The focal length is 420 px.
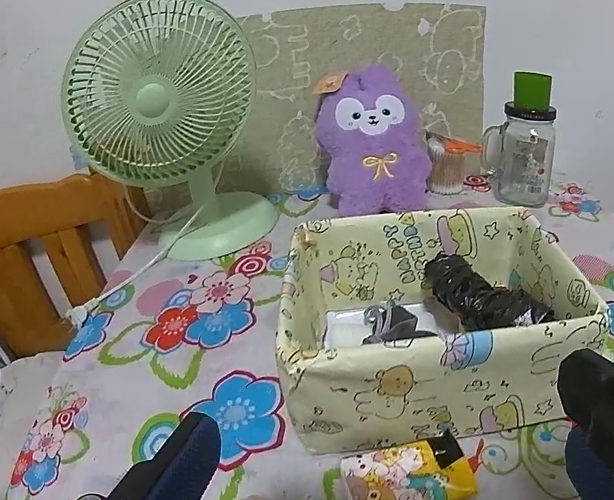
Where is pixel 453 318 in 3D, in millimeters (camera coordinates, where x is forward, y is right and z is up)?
(338, 123, -57)

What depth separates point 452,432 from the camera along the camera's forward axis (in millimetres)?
242

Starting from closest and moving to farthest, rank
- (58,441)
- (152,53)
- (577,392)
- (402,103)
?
(577,392) → (58,441) → (152,53) → (402,103)

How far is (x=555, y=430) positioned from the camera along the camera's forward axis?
23.8cm

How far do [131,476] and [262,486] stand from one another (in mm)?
198

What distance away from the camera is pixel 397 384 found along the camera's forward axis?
0.21 m

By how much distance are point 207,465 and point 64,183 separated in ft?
2.22

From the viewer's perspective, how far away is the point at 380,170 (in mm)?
524

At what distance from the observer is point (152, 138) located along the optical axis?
0.41 m

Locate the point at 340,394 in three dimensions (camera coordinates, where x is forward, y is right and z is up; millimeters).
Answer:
(218, 17, -77)

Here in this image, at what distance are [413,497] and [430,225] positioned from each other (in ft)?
0.69

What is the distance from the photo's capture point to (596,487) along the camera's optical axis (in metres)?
0.06

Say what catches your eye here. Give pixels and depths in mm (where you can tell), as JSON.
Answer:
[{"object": "green-capped glass jar", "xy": [527, 155]}, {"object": "rolled cartoon-print cloth", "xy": [410, 486], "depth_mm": 205}, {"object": "ribbed plastic desk fan", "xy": [159, 91], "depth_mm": 385}]

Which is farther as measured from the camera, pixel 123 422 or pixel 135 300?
pixel 135 300

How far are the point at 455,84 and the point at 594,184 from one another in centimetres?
34.0

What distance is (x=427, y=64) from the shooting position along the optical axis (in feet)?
1.90

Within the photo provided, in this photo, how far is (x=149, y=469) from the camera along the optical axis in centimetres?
8.3

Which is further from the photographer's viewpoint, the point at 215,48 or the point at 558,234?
the point at 558,234
